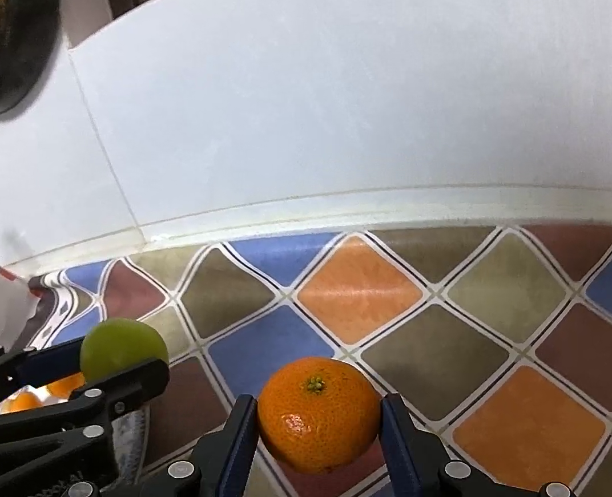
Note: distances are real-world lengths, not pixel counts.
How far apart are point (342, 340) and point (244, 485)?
145 mm

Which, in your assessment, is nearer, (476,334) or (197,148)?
(476,334)

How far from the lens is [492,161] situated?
221 millimetres

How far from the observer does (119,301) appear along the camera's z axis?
313 millimetres

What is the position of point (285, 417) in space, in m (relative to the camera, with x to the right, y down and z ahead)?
(-0.006, 0.050, 0.095)

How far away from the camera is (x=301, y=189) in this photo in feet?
0.866

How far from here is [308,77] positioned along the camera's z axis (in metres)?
0.216

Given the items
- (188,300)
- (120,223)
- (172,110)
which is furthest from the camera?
(120,223)

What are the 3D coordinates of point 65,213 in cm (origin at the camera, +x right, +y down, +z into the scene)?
(-25.6, -4.9, 31.4)

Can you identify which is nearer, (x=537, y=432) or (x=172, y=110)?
(x=537, y=432)

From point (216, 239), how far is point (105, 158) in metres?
0.131

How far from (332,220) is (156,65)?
0.593ft

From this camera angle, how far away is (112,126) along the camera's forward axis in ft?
0.832

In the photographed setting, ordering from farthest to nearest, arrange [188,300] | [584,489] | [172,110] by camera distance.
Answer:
[188,300] > [172,110] > [584,489]

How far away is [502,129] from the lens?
0.206 meters

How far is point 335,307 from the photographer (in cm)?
24.2

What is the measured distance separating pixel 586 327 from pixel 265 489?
22.1 cm

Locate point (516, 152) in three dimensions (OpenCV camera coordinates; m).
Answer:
(0.147, -0.074, 0.212)

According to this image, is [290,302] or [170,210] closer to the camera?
[290,302]

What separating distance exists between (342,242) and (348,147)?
0.221 ft

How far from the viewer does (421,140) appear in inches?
8.90

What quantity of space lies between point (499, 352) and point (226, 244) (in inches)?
8.19

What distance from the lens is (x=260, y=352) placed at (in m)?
0.224
